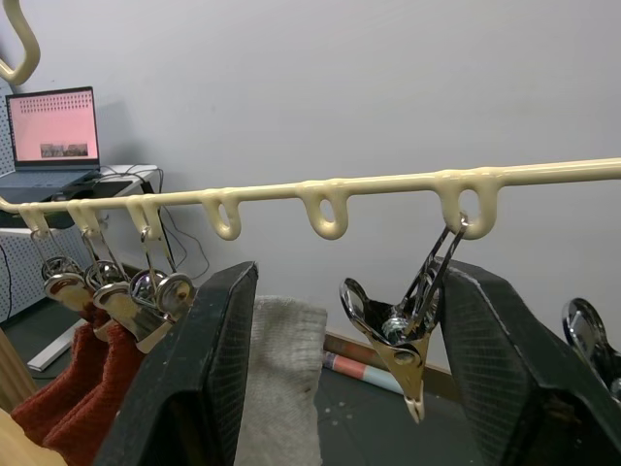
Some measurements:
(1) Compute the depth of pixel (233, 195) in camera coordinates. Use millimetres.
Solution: Roughly 114mm.
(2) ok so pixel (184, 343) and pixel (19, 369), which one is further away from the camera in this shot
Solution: Pixel (19, 369).
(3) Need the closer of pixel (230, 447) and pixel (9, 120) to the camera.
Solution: Pixel (230, 447).
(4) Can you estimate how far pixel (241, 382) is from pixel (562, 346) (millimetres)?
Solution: Roughly 60mm.
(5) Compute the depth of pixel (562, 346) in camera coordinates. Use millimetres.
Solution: Roughly 65mm.
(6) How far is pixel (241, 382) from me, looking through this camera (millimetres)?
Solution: Roughly 79mm.
